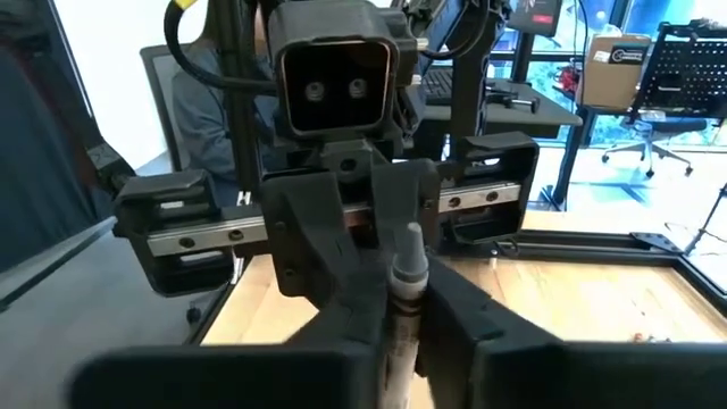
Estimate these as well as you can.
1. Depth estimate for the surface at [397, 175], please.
147 millimeters.
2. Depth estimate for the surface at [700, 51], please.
1753 millimeters.
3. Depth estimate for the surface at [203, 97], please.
1167 millimeters.
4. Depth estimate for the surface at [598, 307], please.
537 millimeters.
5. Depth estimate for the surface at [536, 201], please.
2591 millimeters.
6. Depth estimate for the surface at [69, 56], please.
1900 millimeters.
